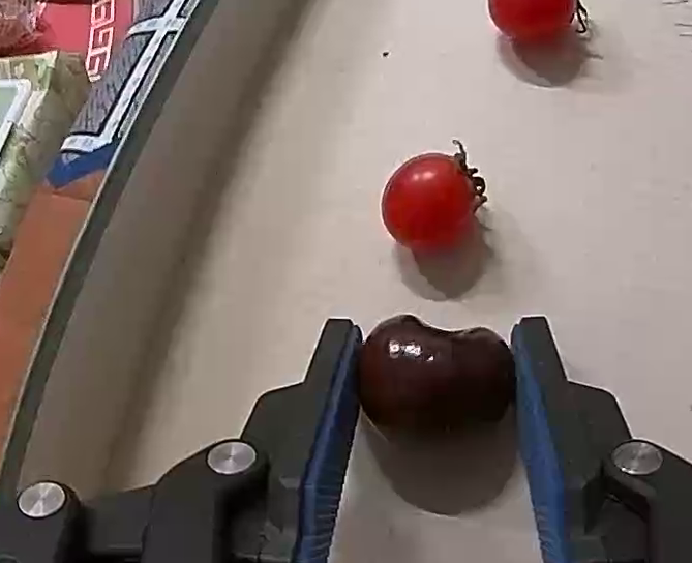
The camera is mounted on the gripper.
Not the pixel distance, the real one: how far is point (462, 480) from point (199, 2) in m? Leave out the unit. 0.124
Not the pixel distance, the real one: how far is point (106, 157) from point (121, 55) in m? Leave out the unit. 0.038
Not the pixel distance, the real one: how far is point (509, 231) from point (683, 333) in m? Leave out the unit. 0.045
